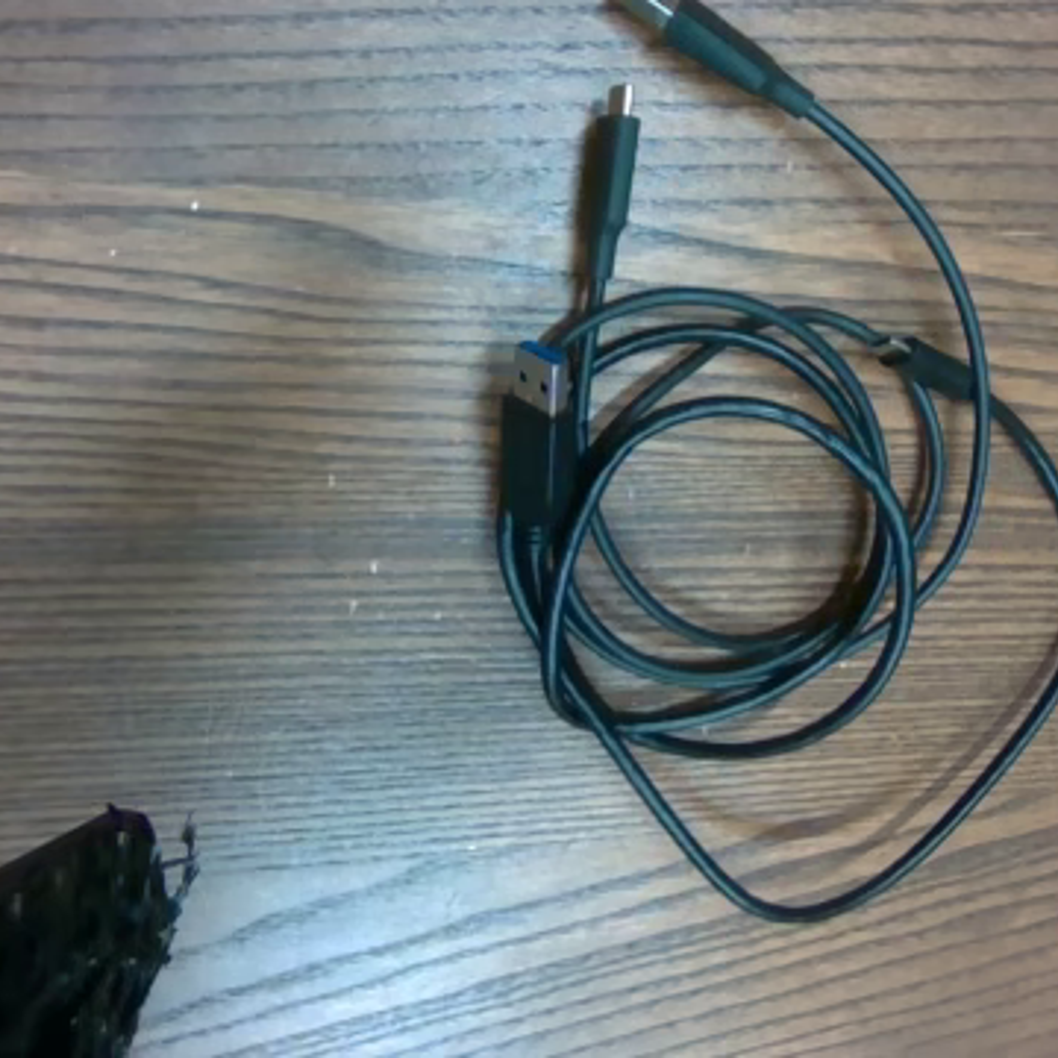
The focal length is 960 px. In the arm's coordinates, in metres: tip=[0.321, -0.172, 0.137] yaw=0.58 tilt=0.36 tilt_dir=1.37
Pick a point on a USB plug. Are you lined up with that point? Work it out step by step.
USB plug: pixel (539, 398)
Going straight down, the gripper lands at: (477, 551)
Offset right in the image ~ 0.011 m
Offset up in the image ~ 0.039 m
Image right, in the arm's axes = (cos(yaw), sin(yaw)) = (cos(0.58), sin(0.58)) = (0.836, 0.548)
Image up, in the arm's axes = (-sin(yaw), cos(yaw)) = (-0.548, 0.836)
Move = offset right * image right + offset up * image up = 0.011 * (0.836, 0.548) + 0.039 * (-0.548, 0.836) = (-0.012, 0.039) m
Goal = tip + move = (0.321, -0.172) + (-0.012, 0.039) = (0.309, -0.133) m
Distance to move = sqrt((-0.012)**2 + 0.039**2) = 0.041 m
Lined up (within 0.02 m)? 0.041 >= 0.02, so no
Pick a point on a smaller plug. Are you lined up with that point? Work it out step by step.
Smaller plug: pixel (618, 119)
Going straight down, the gripper lands at: (477, 551)
Offset right in the image ~ 0.032 m
Offset up in the image ~ 0.100 m
Image right, in the arm's axes = (cos(yaw), sin(yaw)) = (cos(0.58), sin(0.58)) = (0.836, 0.548)
Image up, in the arm's axes = (-sin(yaw), cos(yaw)) = (-0.548, 0.836)
Move = offset right * image right + offset up * image up = 0.032 * (0.836, 0.548) + 0.100 * (-0.548, 0.836) = (-0.028, 0.101) m
Goal = tip + move = (0.321, -0.172) + (-0.028, 0.101) = (0.293, -0.071) m
Distance to move = sqrt((-0.028)**2 + 0.101**2) = 0.105 m
Lined up (within 0.02 m)? 0.105 >= 0.02, so no
